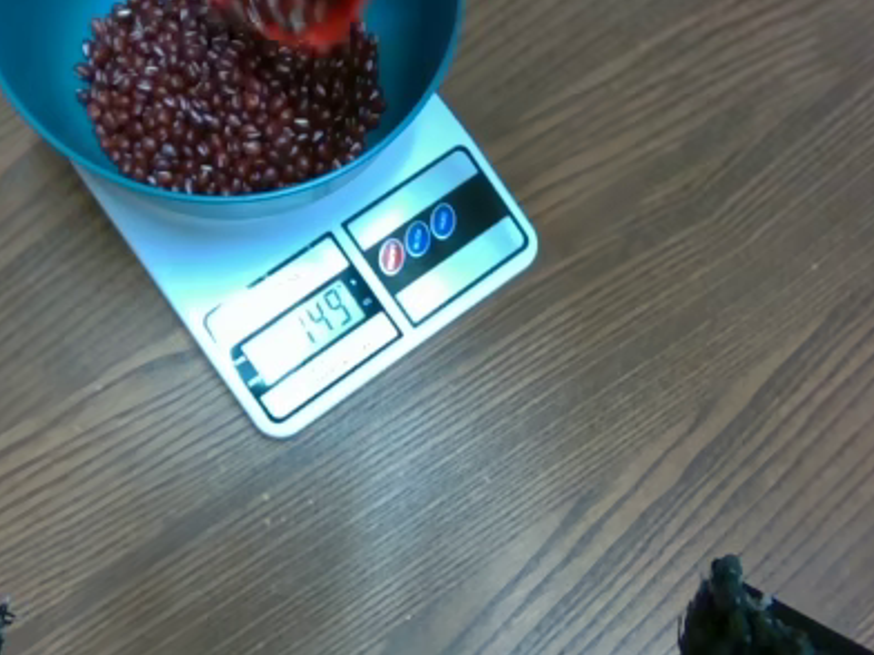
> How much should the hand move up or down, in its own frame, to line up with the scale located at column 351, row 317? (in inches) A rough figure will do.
2 down
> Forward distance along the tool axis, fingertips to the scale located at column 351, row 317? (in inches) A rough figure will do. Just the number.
9
